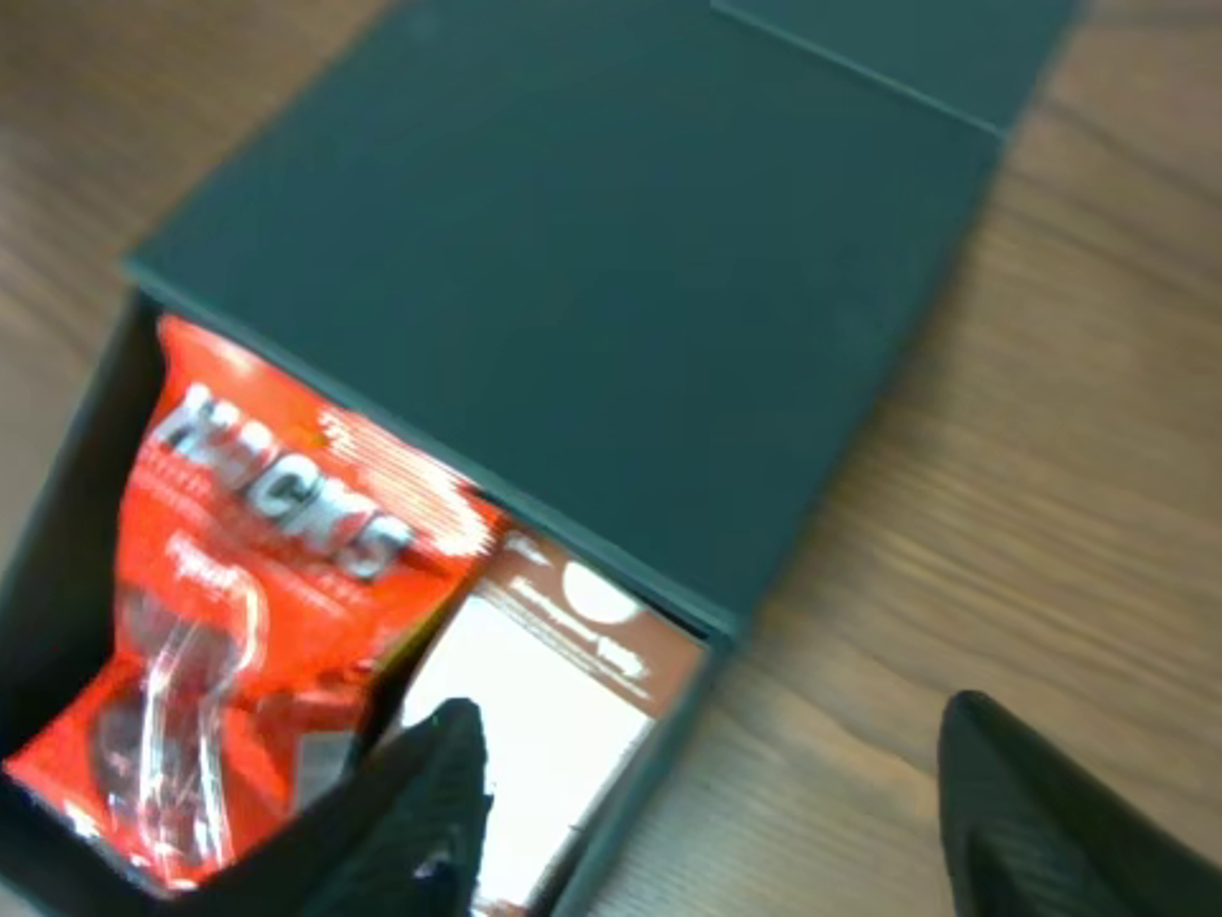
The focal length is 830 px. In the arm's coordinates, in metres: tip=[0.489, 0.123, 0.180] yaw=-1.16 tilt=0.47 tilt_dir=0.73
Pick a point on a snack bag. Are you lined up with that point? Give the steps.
Snack bag: at (306, 538)
Where the gripper would land: (775, 600)
Offset right in the image ≈ -0.131 m
Offset up in the image ≈ 0.012 m
Image right, in the arm's axes = (cos(yaw), sin(yaw)) = (cos(-1.16), sin(-1.16)) = (0.399, -0.917)
Image up, in the arm's axes = (-sin(yaw), cos(yaw)) = (0.917, 0.399)
Move = offset right × image right + offset up × image up = -0.131 × (0.399, -0.917) + 0.012 × (0.917, 0.399) = (-0.041, 0.125) m
Target = tip + move = (0.489, 0.123) + (-0.041, 0.125) = (0.448, 0.248) m
Length of the move = √((-0.041)² + 0.125²) = 0.132 m
Lined up (within 0.02 m)? 0.132 ≥ 0.02, so no
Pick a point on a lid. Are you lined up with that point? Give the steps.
Lid: at (584, 230)
Where the gripper would land: (775, 600)
Offset right in the image ≈ -0.058 m
Offset up in the image ≈ 0.102 m
Image right, in the arm's axes = (cos(yaw), sin(yaw)) = (cos(-1.16), sin(-1.16)) = (0.399, -0.917)
Image up, in the arm's axes = (-sin(yaw), cos(yaw)) = (0.917, 0.399)
Move = offset right × image right + offset up × image up = -0.058 × (0.399, -0.917) + 0.102 × (0.917, 0.399) = (0.070, 0.094) m
Target = tip + move = (0.489, 0.123) + (0.070, 0.094) = (0.559, 0.217) m
Length of the move = √(0.070² + 0.094²) = 0.117 m
Lined up (within 0.02 m)? 0.117 ≥ 0.02, so no
